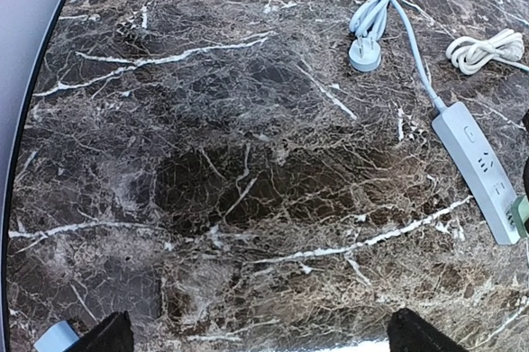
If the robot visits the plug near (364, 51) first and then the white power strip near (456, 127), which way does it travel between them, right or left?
right
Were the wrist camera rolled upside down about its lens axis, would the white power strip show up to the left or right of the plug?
left
